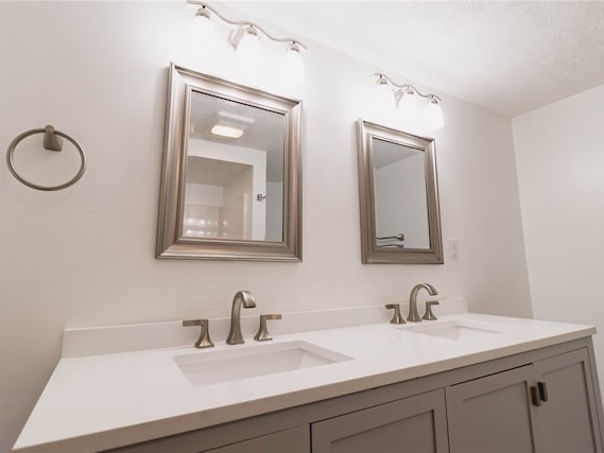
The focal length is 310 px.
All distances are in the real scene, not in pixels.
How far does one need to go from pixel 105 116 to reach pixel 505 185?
235 cm

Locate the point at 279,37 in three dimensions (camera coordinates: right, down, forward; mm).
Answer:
(-102, -845, 1405)

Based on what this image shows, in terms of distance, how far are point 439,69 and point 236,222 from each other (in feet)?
4.70

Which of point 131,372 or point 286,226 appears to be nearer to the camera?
point 131,372

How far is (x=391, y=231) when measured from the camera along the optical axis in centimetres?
158

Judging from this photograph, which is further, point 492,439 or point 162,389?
point 492,439

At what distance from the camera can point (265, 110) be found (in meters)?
1.31

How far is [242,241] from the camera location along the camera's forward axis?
3.87ft

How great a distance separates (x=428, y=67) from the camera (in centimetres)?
173

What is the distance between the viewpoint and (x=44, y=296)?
0.87 metres

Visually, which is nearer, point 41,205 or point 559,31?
point 41,205

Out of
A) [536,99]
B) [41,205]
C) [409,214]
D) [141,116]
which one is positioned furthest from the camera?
[536,99]

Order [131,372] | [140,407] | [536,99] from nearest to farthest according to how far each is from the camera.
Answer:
1. [140,407]
2. [131,372]
3. [536,99]

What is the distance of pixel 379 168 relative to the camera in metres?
1.61

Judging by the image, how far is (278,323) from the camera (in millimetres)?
1196

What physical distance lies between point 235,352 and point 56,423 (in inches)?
21.0

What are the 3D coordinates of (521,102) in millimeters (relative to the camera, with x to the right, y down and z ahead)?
(1460, -827, 2141)

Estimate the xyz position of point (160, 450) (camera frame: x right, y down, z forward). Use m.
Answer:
(-0.24, 0.37, 0.52)

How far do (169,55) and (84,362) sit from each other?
1.05 meters

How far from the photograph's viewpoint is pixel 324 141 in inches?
57.6

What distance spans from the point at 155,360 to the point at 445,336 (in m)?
1.25

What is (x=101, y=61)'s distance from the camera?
3.37ft

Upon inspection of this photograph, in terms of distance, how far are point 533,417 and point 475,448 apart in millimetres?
303
